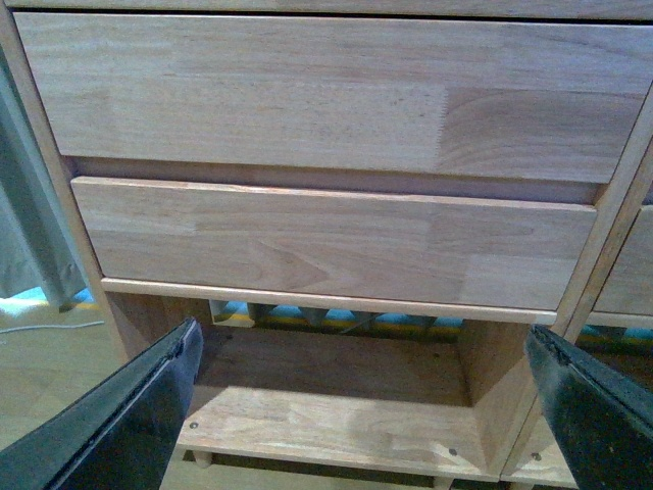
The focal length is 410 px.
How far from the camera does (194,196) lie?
42.9 centimetres

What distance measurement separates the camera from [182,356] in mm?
89

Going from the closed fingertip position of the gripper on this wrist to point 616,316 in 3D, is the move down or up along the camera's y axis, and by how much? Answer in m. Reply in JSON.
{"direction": "down", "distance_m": 0.055}

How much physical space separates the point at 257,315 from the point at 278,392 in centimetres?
29.9

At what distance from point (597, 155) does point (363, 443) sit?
57.4cm

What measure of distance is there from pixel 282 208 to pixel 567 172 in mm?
276

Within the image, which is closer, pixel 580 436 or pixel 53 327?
pixel 580 436

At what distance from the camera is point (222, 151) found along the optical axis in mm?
398

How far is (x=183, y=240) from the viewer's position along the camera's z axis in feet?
1.519

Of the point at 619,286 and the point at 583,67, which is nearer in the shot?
the point at 583,67

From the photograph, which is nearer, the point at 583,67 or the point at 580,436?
the point at 580,436

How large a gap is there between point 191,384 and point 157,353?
0.016 metres

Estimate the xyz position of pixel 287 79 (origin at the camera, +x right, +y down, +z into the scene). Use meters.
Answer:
(-0.034, -0.150, 0.355)

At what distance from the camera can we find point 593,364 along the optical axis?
0.083 meters

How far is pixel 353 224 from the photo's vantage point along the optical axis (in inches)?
16.79

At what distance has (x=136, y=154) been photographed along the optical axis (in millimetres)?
410

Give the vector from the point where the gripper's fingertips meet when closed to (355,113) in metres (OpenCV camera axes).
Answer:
(0.017, -0.144, 0.263)

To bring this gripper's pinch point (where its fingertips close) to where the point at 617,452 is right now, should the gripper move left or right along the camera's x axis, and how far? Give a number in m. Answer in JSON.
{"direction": "right", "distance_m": 0.044}

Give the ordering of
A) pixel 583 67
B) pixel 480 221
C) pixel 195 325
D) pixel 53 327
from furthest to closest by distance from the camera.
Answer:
pixel 53 327 → pixel 480 221 → pixel 583 67 → pixel 195 325

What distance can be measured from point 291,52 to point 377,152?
0.377 ft

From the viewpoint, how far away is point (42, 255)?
1073 millimetres

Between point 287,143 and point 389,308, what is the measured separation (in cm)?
22.5

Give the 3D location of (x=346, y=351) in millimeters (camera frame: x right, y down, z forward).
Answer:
(45, 222, 897)

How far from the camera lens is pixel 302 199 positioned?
1.368 ft

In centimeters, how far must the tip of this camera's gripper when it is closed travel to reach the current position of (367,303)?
38.4

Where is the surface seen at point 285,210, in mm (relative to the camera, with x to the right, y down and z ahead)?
(-43, -42, 427)

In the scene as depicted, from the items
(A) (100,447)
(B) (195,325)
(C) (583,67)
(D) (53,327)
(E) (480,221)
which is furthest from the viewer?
(D) (53,327)
